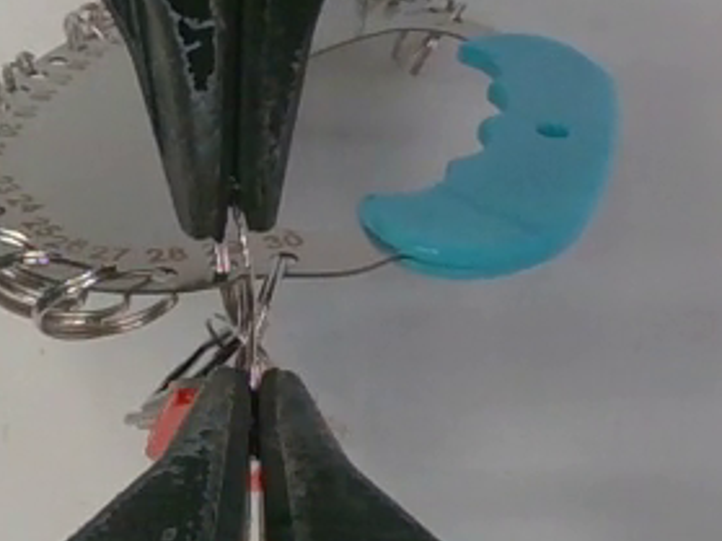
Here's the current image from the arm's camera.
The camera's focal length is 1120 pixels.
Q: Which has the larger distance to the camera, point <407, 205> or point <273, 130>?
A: Point <407, 205>.
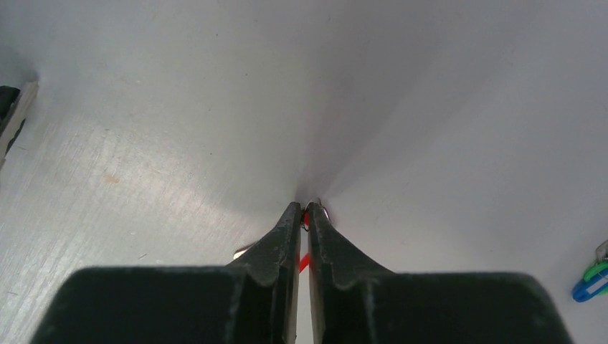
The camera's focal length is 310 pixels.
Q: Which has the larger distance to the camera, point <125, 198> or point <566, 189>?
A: Point <566, 189>.
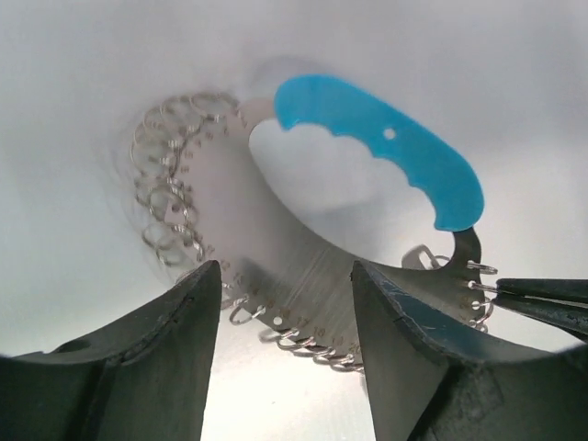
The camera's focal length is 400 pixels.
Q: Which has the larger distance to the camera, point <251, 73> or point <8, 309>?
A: Point <251, 73>.
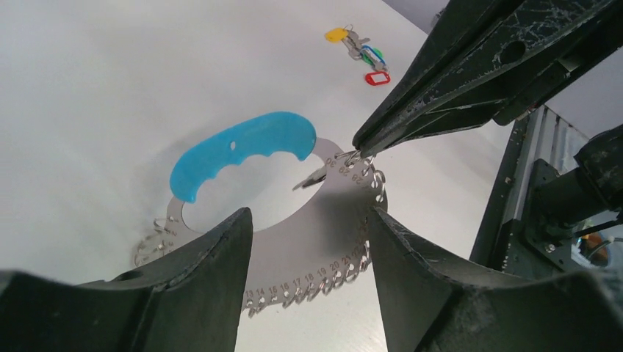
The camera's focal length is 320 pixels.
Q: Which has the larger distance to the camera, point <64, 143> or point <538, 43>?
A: Point <64, 143>.
